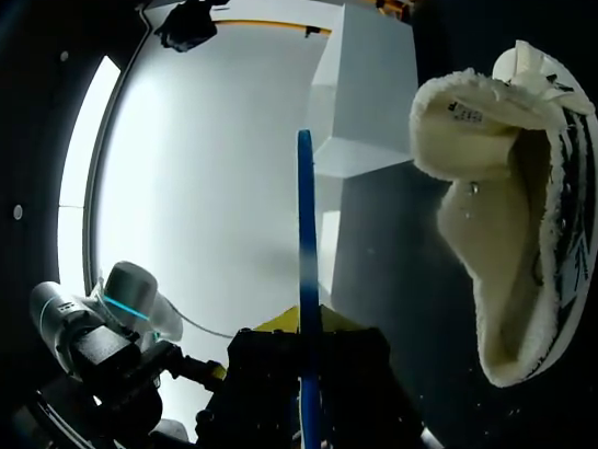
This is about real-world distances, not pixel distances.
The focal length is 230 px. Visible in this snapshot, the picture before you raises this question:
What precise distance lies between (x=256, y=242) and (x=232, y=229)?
0.614 feet

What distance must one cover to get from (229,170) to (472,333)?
61.29 inches

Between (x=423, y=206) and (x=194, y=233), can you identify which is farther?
(x=194, y=233)

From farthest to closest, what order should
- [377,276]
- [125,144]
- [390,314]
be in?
1. [125,144]
2. [377,276]
3. [390,314]

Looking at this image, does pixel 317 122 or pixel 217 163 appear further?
pixel 217 163

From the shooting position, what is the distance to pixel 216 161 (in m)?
1.484

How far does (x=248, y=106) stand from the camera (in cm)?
147.2

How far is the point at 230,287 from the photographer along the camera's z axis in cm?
154.4

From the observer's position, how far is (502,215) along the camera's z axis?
0.355ft

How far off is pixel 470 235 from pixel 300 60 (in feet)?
6.071

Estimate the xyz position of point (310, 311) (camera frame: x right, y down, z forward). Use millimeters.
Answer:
(4, 36, 90)

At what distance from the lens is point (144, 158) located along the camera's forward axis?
1.421m

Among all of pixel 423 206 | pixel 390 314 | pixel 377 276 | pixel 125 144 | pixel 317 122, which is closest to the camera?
pixel 423 206

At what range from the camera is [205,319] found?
153.0 centimetres

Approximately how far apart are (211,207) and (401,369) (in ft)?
4.844

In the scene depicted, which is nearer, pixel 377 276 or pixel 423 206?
pixel 423 206

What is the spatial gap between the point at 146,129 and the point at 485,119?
1.968m

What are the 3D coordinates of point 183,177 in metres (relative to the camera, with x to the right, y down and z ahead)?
(-0.817, -0.327, 1.469)

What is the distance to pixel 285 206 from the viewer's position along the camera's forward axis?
61.20 inches

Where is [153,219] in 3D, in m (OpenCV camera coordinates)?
(-1.067, -0.038, 1.463)

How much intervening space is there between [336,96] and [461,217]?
247 millimetres

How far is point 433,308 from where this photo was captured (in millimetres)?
243

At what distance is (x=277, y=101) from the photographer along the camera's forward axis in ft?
4.872
